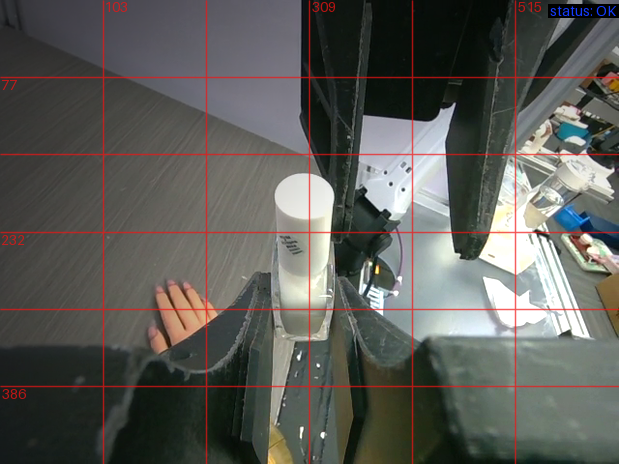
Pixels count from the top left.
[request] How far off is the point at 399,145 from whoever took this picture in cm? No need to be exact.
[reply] The point at 399,145 sits about 82 cm away.
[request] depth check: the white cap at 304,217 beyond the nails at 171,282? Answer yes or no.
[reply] No
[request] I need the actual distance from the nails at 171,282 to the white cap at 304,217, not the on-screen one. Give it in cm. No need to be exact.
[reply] Looks like 44 cm.
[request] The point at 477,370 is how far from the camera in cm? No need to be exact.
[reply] Close to 3 cm.
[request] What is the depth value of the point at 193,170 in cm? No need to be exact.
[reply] 66 cm, roughly.
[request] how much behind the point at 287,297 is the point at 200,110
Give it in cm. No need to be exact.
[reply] About 66 cm.
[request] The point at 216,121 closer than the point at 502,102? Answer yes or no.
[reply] No
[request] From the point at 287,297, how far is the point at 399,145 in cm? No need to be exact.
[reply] Roughly 76 cm in a straight line.
